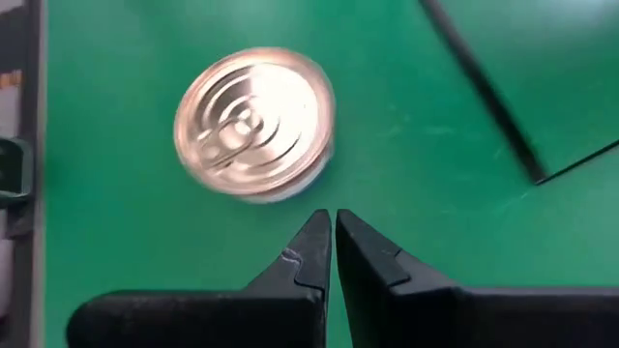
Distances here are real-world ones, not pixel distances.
Straight-line distance, the spot at pixel column 576, row 139 to the spot at pixel column 283, row 208?

roughly 17.5 cm

Straight-line distance, the spot at pixel column 553, row 117 to the spot at pixel column 275, row 51?

roughly 16.9 cm

Straight-line distance, the spot at pixel column 482, row 182 to the spot at pixel column 74, row 95?

roughly 30.1 cm

From the viewpoint of this shot, is the spot at pixel column 74, row 95 under 36 cm away? Write 1 for yes and 0 for no.

1

Find how much deeper the spot at pixel column 187, row 59 is than the spot at pixel column 275, row 51 in this image.

roughly 6.7 cm

What's the distance to the spot at pixel column 482, row 182 from the camera position?

roughly 18.0 cm

